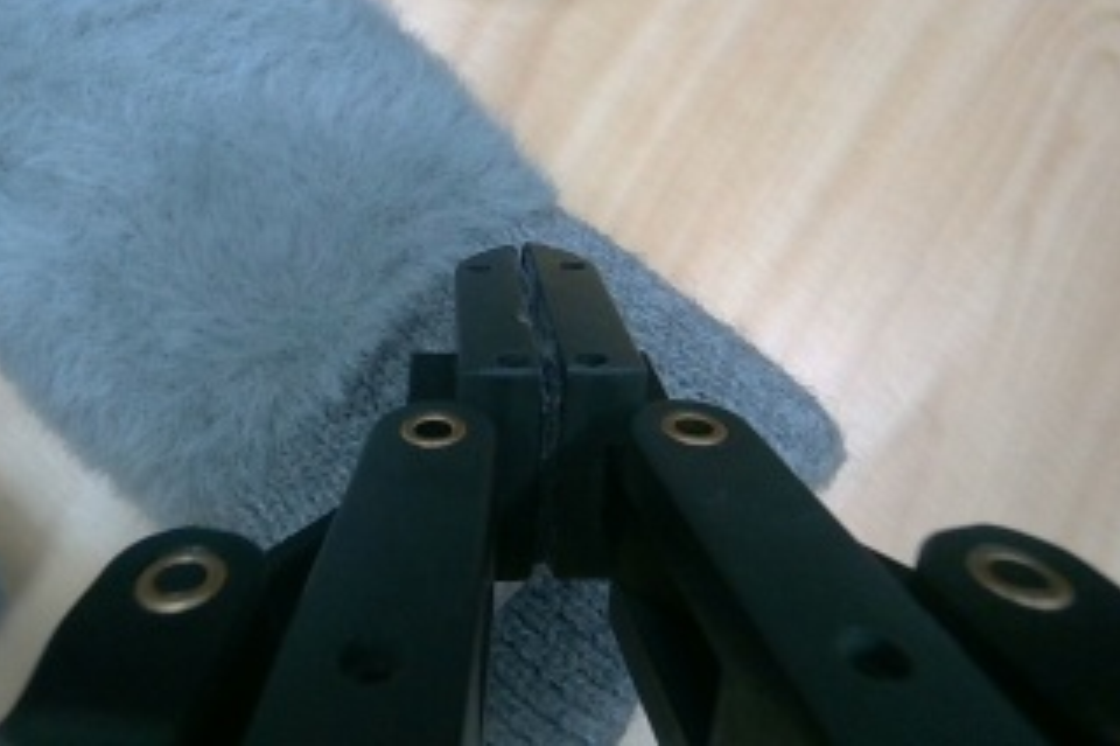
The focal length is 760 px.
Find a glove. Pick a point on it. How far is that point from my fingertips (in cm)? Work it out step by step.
Where the fingertips would meet: at (502, 293), depth ≈ 10.8 cm
Glove: at (183, 176), depth ≈ 13.8 cm
Forward = object depth - fingertip depth = 13.8 - 10.8 = 3.0 cm
Right of the fingertips ≈ -5.7 cm
Down from the fingertips ≈ -2.3 cm
Total distance = sqrt(forward^2 + right^2 + down^2) = sqrt(3.0^2 + (-5.7)^2 + (-2.3)^2) = 6.8 cm
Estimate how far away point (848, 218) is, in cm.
15.7
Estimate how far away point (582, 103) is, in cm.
16.2
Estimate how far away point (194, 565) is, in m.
0.063
